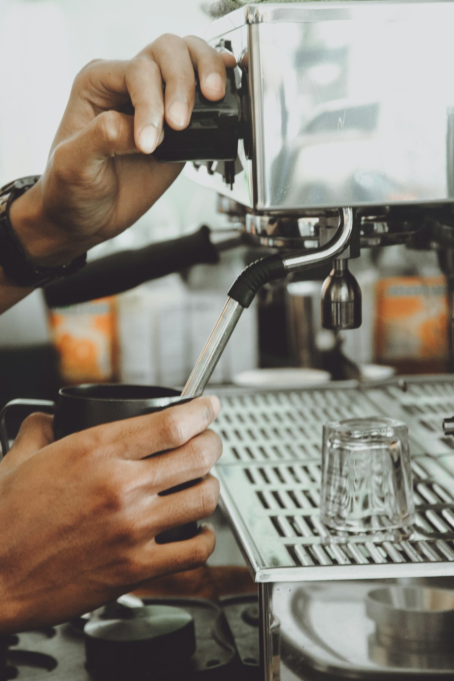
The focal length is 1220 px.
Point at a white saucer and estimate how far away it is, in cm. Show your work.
Pixel: (281, 378)
Opposite edges: (233, 379), (330, 377)
Apparent size = sqrt((330 - 233)^2 + (379 - 377)^2) = 97 px
Physical size ≈ 10.4 cm
Depth = focal length * physical size / apparent size = 1220 * 10.4 / 97 = 130.8 cm
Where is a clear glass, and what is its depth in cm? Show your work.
Pixel: (367, 476)
Opposite edges: (362, 419), (369, 532)
Apparent size = sqrt((369 - 362)^2 + (532 - 419)^2) = 113 px
Physical size ≈ 7.5 cm
Depth = focal length * physical size / apparent size = 1220 * 7.5 / 113 = 81.0 cm
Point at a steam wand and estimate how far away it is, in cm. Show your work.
Pixel: (251, 289)
Opposite edges: (182, 394), (349, 208)
Apparent size = sqrt((349 - 182)^2 + (394 - 208)^2) = 250 px
Physical size ≈ 15.6 cm
Depth = focal length * physical size / apparent size = 1220 * 15.6 / 250 = 76.1 cm
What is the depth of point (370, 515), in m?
0.798
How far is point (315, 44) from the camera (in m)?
0.729
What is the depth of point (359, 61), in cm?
73.1
